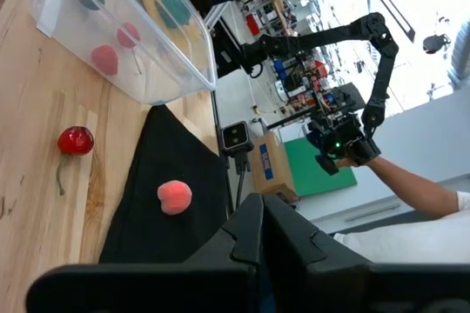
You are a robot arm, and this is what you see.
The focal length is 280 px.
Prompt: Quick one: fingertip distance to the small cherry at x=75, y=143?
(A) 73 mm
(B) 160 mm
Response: B

